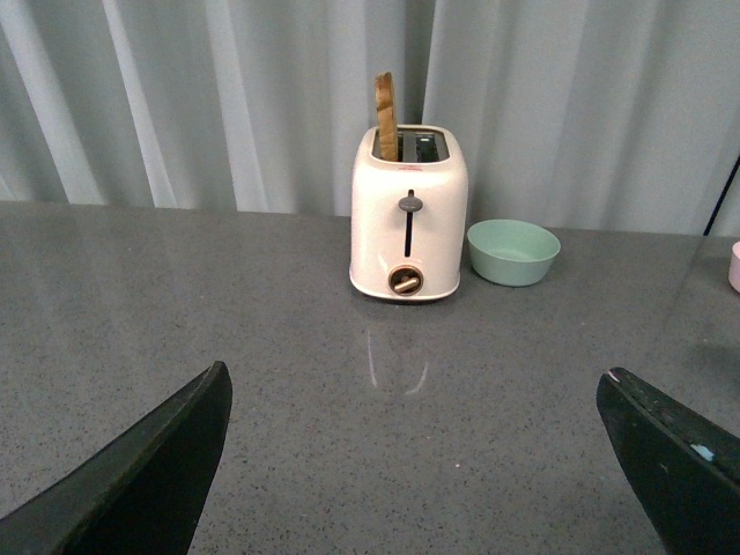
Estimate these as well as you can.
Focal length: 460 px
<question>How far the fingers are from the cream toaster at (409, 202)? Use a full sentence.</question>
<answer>Distance from the claw tips to the cream toaster at (409, 202) is estimated at 0.374 meters.</answer>
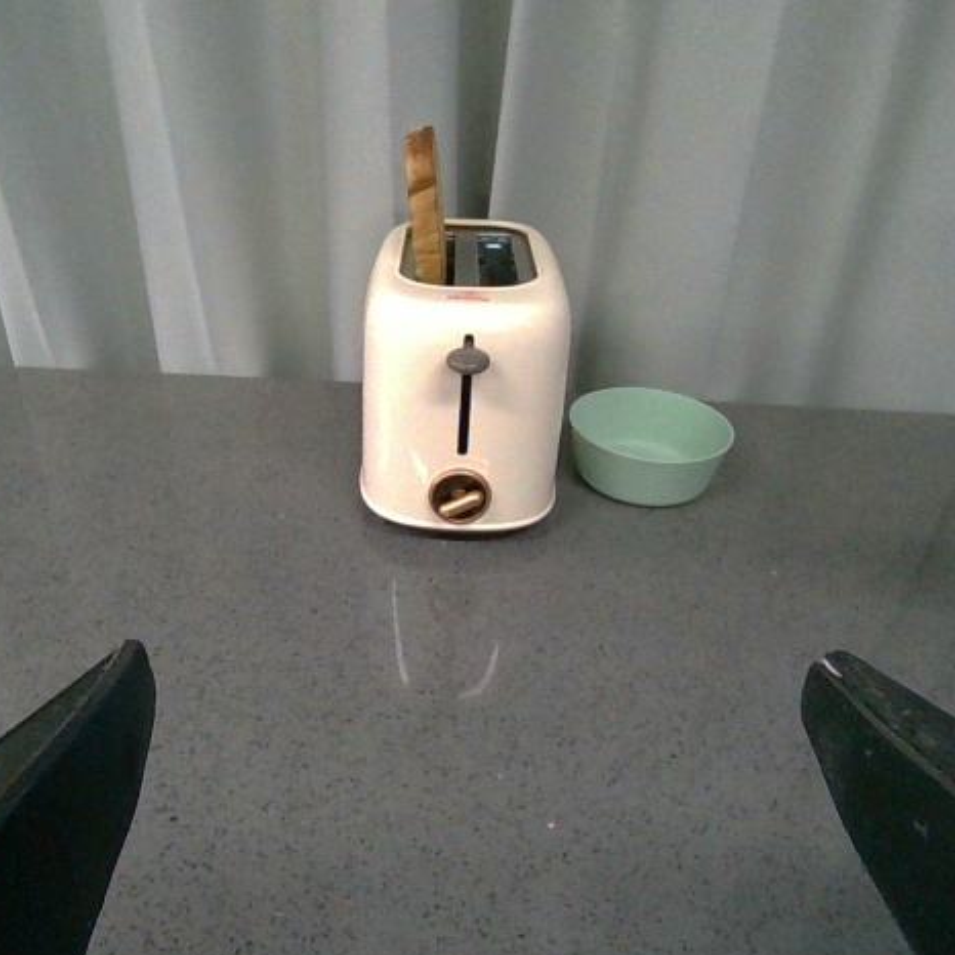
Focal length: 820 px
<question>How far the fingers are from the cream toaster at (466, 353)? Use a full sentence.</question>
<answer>Distance from the claw tips to the cream toaster at (466, 353) is estimated at 0.373 meters.</answer>
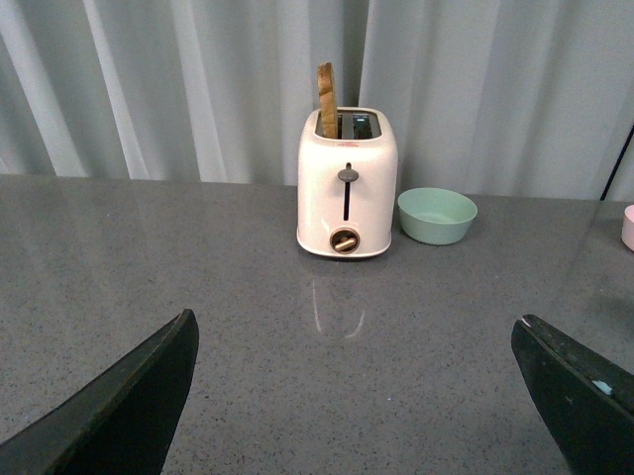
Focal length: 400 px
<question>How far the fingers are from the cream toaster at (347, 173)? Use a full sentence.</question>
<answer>Distance from the claw tips to the cream toaster at (347, 173) is estimated at 0.367 meters.</answer>
